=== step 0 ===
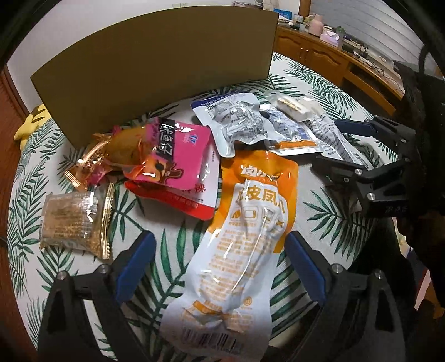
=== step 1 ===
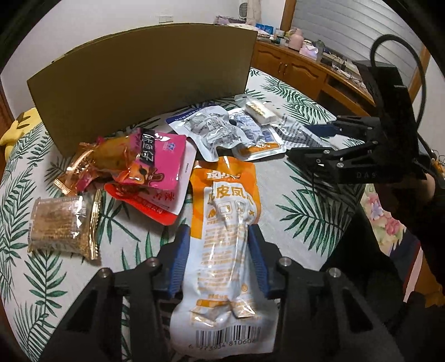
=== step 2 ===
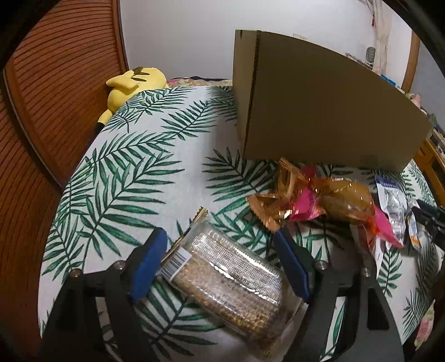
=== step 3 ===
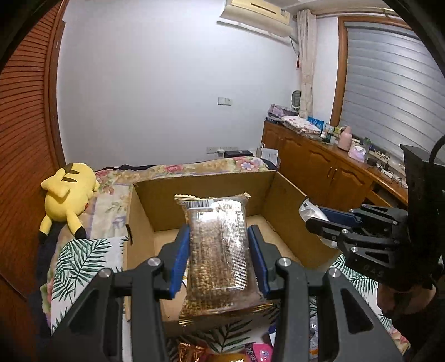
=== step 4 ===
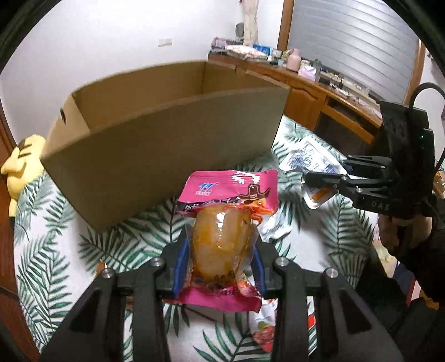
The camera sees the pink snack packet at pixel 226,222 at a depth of 0.10 m.
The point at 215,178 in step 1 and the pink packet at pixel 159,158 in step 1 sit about 0.05 m from each other.
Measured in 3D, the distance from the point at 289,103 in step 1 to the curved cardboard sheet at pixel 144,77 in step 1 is 0.26 m.
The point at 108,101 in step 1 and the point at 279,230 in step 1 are 0.23 m apart.
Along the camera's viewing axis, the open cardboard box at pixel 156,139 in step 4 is 0.14 m out.
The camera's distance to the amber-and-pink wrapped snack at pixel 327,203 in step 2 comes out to 0.11 m.
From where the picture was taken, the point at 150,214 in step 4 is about 0.20 m away.
